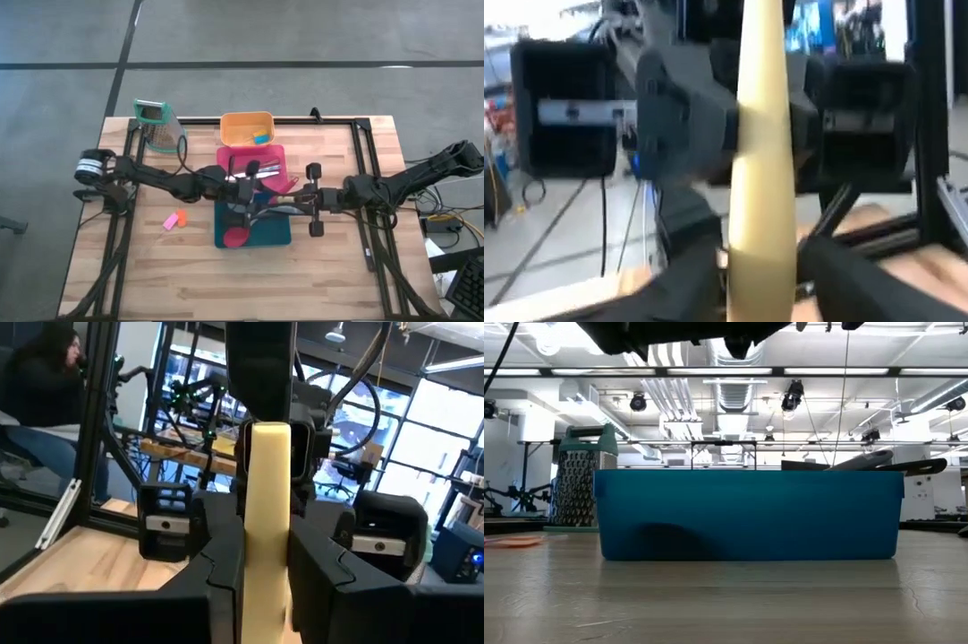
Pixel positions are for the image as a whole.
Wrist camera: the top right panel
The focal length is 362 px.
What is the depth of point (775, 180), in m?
0.095
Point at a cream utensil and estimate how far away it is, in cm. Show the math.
Position in the image: (761, 129)
Opposite edges: (732, 172), (793, 173)
Size in pixels = sqrt((793 - 732)^2 + (173 - 172)^2) = 61 px
True size: about 1.7 cm
Depth = focal length * true size / size in pixels = 362 * 1.7 / 61 = 10.1 cm
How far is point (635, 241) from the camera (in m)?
2.725
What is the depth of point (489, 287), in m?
2.535
